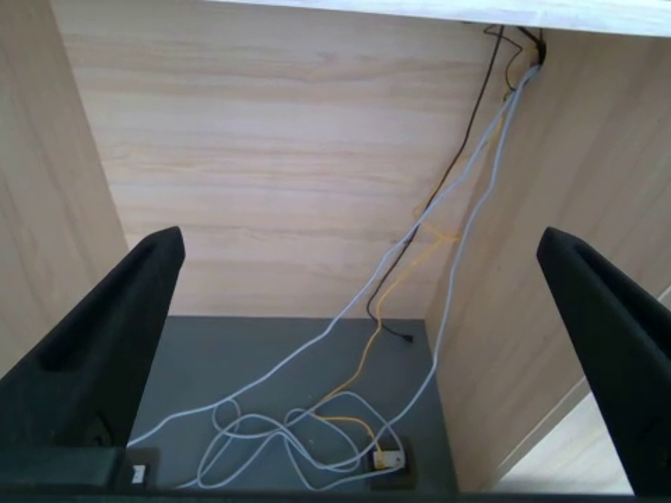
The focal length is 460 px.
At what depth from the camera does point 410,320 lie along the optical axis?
1.226 metres

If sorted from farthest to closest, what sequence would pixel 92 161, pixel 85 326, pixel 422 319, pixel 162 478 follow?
pixel 422 319 → pixel 162 478 → pixel 92 161 → pixel 85 326

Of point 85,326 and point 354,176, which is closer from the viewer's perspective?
point 85,326

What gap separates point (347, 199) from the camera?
96.2 cm

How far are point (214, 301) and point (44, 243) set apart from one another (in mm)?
526

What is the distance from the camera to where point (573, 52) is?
0.663 meters

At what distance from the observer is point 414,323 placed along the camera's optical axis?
48.09 inches

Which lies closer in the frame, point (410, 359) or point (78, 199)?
point (78, 199)

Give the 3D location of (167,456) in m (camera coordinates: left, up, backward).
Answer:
(0.349, -0.425, -0.976)

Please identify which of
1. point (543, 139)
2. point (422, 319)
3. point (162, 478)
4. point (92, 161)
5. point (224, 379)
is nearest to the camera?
point (543, 139)

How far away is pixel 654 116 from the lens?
0.522 m

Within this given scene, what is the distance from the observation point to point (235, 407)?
1048 millimetres

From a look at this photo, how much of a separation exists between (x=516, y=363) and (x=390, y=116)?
46.7 cm

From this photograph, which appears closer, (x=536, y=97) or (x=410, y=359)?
(x=536, y=97)

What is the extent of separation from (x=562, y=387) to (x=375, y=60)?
0.564 metres

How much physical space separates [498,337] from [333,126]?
1.553ft

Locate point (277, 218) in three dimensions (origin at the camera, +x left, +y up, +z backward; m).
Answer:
(0.120, 0.065, -0.990)

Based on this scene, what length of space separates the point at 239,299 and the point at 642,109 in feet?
2.934

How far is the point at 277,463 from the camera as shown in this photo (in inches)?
38.96

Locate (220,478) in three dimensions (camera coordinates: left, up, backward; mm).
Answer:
(236, -467, -966)

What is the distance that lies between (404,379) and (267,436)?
1.122ft

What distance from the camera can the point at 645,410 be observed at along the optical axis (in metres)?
0.090

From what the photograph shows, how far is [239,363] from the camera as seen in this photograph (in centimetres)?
111.3
